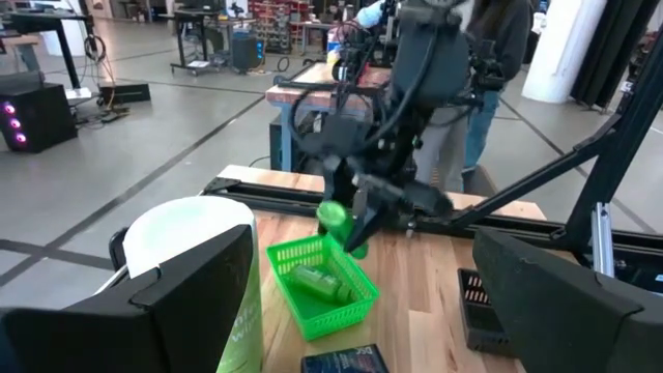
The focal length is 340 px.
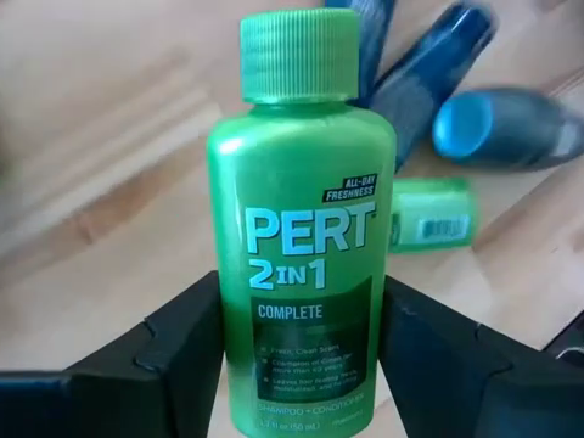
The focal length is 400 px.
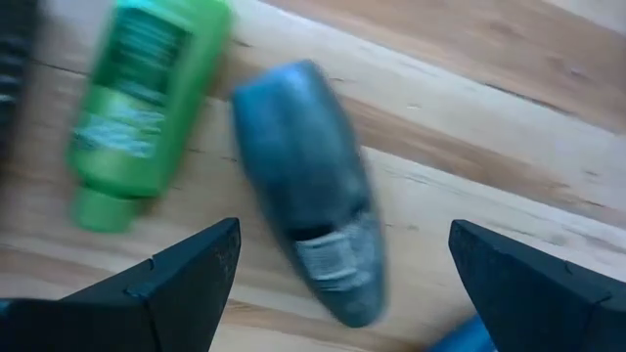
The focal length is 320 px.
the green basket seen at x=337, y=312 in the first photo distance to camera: 0.4 metres.
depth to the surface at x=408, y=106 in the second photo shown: 0.2 metres.
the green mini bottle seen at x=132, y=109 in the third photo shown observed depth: 0.1 metres.
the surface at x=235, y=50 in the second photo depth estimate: 0.2 metres.
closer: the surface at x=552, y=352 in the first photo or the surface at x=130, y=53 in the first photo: The surface at x=552, y=352 in the first photo.
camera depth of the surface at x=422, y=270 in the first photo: 0.6 metres.
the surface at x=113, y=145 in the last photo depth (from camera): 0.1 metres.
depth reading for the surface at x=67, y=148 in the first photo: 3.1 metres.
